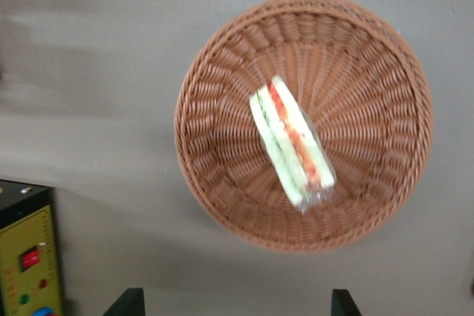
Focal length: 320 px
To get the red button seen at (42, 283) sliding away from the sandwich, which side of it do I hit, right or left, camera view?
Right
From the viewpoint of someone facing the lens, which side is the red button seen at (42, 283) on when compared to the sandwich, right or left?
Right
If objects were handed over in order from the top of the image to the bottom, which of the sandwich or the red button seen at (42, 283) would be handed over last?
The red button
